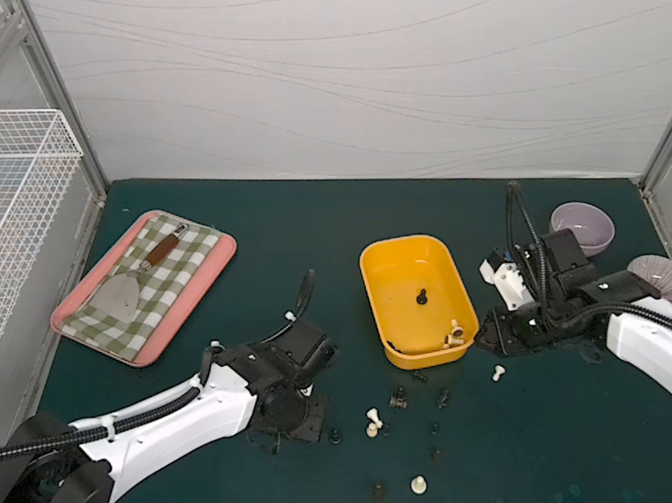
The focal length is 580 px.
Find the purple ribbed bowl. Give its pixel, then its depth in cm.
(671, 281), 104.5 cm
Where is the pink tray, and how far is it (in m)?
(221, 255), 1.109 m
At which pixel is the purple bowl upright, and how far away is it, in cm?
(591, 229), 112.0 cm
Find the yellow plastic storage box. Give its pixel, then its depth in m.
(424, 312), 1.042 m
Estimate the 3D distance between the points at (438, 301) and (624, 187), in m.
0.534
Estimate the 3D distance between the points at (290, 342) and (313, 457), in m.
0.282
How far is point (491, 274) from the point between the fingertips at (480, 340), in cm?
11.1
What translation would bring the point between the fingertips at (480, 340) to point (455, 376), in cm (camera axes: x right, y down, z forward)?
-2.1, 7.6, 9.7
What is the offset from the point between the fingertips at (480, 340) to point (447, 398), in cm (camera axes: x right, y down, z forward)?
-3.9, 10.5, 6.4
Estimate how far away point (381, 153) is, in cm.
122.8
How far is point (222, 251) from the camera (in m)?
1.113
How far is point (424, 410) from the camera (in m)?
0.915
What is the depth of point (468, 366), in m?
0.960
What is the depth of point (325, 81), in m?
1.094
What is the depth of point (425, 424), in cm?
89.8
